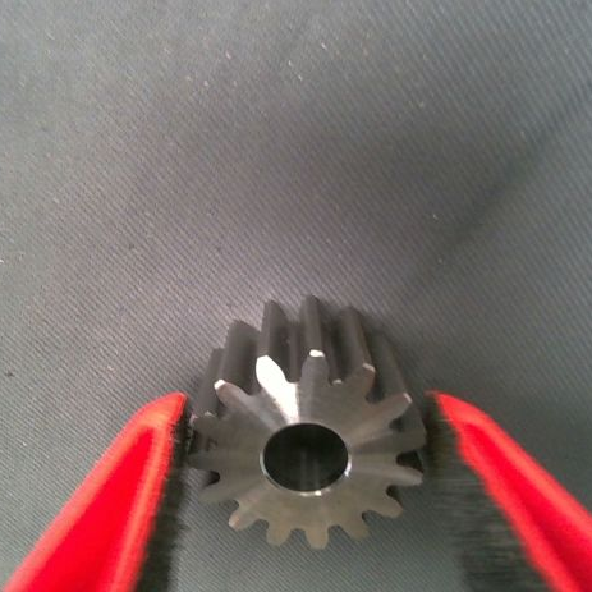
[request] Give me the width of the small silvery toothed gear at column 308, row 428, please.
[reply] My estimate is 3.8 centimetres.
[request] How far back from the lens is the small silvery toothed gear at column 308, row 428?
[reply] Around 8.8 centimetres.
